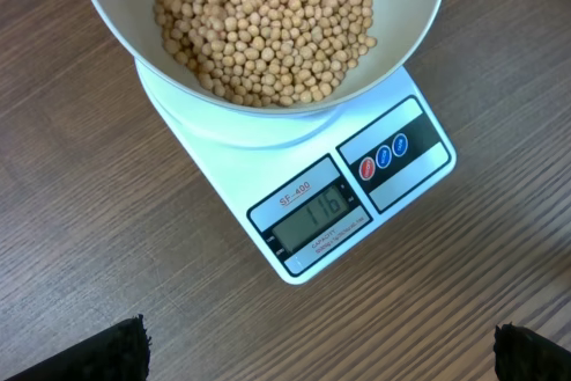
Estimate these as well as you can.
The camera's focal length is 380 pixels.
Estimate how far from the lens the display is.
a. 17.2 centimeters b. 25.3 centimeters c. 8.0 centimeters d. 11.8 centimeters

b

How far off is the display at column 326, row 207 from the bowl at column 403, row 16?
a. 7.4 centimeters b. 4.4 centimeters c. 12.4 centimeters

c

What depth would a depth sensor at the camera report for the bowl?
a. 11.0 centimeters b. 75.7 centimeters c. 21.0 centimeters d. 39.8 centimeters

c

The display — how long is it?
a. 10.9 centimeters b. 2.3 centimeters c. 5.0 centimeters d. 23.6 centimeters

c

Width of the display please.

2.0 centimeters

